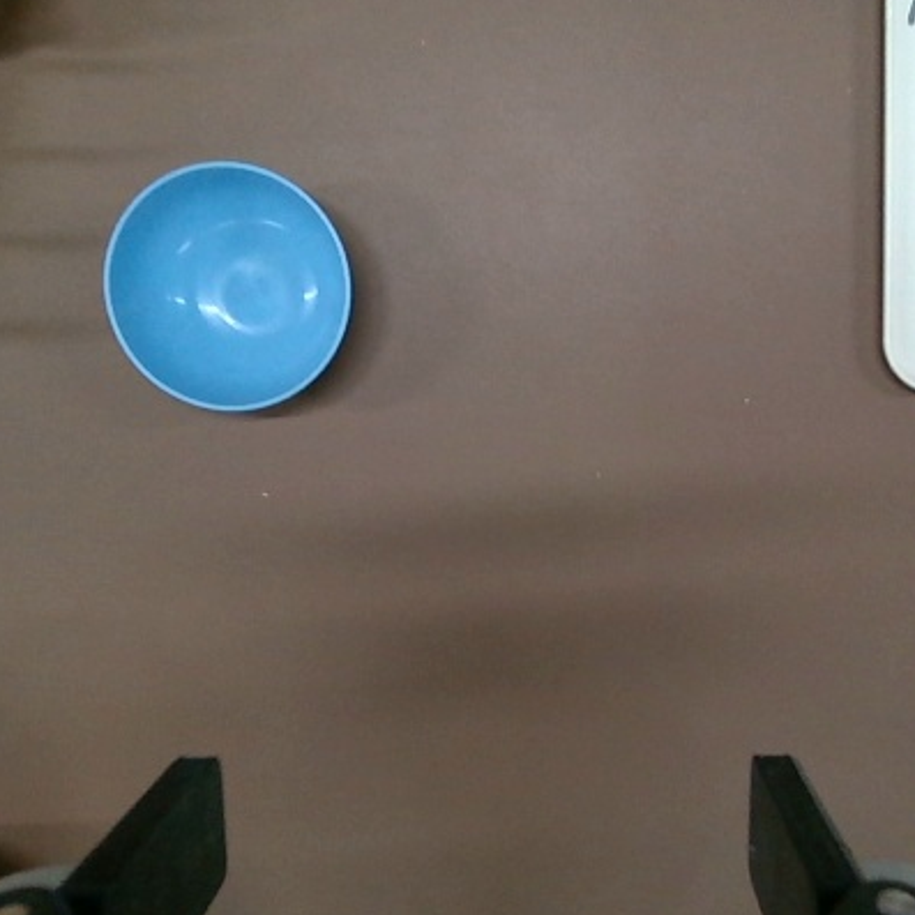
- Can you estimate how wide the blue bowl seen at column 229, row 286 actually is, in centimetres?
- 13.2 centimetres
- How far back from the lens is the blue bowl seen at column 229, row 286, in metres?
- 0.523 metres
